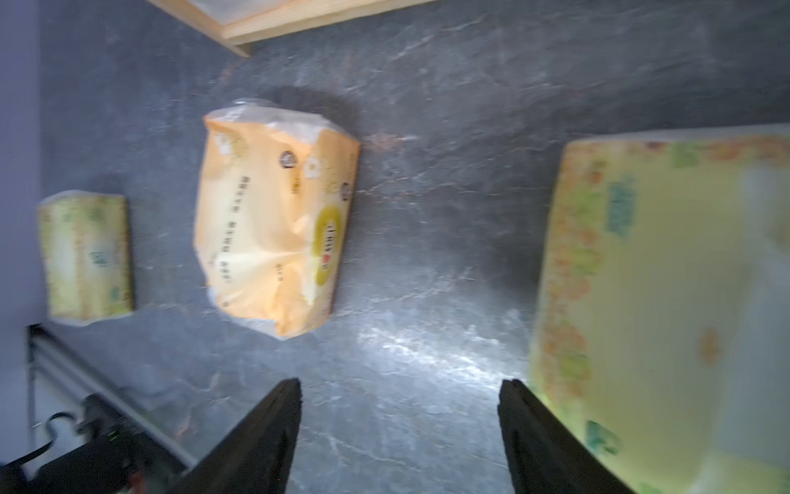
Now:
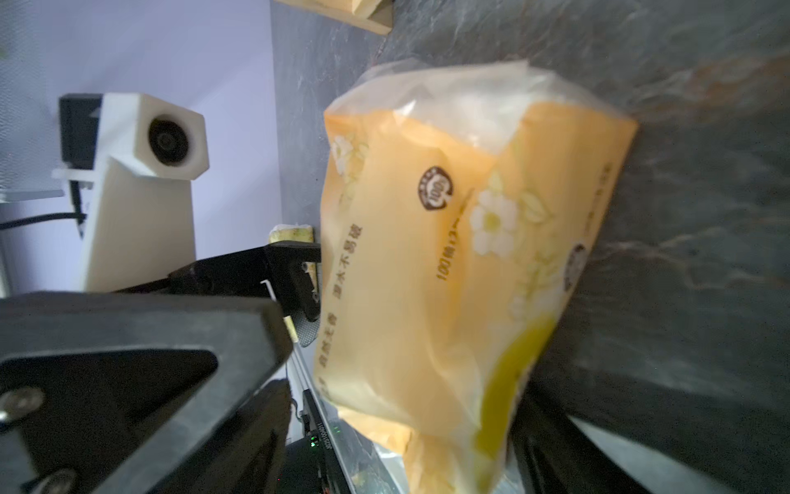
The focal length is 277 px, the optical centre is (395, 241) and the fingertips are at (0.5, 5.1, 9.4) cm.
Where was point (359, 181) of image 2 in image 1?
[244, 157]
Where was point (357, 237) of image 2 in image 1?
[247, 182]
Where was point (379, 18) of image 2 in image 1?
[243, 48]
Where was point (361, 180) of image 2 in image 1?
[245, 156]
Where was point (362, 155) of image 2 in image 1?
[243, 144]
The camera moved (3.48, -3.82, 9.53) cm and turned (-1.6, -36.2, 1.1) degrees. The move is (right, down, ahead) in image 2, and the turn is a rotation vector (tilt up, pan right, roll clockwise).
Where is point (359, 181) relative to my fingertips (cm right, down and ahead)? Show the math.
In image 1: (244, 157)
Lens distortion: small
Corrected for the turn = (244, 157) rotated by (1.6, 36.2, -1.1) degrees = (430, 160)
Shift in x = 430 - 359 = 71 px
Pixels from centre = 430 - 395 = 35 px
Depth = (focal length * move right - pixels from centre * move ahead) / shift = (277 * 3.48 - 35 * 9.53) / 71 = (963.96 - 333.55) / 71 = 630.41 / 71 = 8.9 cm
Right of the camera = (x - centre x) * depth / focal length = (359 - 395) * 8.9 / 277 = -1.2 cm
Down from the camera = (y - centre y) * depth / focal length = (181 - 241) * 8.9 / 277 = -1.9 cm
From the fingertips = (right, down, depth) - fingertips = (-1.2, -1.9, 8.9) - (0.5, 5.1, 9.4) = (-1.7, -7.0, -0.5) cm
Between the fingers? no
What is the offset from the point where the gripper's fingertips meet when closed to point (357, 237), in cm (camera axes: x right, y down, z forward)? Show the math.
In image 1: (247, 182)
Lens distortion: small
Corrected for the turn = (247, 182) rotated by (1.6, 36.2, -1.1) degrees = (433, 182)
Shift in x = 433 - 357 = 76 px
Pixels from centre = 433 - 395 = 38 px
Depth = (focal length * move right - pixels from centre * move ahead) / shift = (277 * 3.48 - 38 * 9.53) / 76 = (963.96 - 362.14) / 76 = 601.82 / 76 = 7.9 cm
Right of the camera = (x - centre x) * depth / focal length = (357 - 395) * 7.9 / 277 = -1.1 cm
Down from the camera = (y - centre y) * depth / focal length = (237 - 241) * 7.9 / 277 = -0.1 cm
From the fingertips = (right, down, depth) - fingertips = (-1.1, -0.1, 7.9) - (0.5, 5.1, 9.4) = (-1.6, -5.2, -1.5) cm
Between the fingers? no
